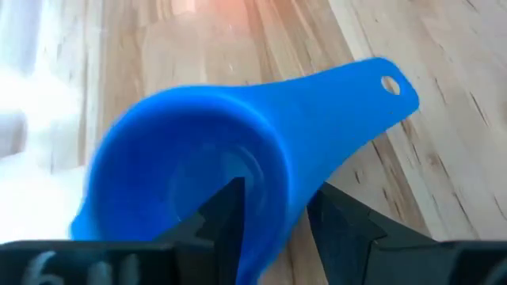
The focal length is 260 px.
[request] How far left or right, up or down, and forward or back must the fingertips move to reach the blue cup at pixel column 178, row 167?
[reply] left 47 millimeters; up 2 millimeters; forward 17 millimeters
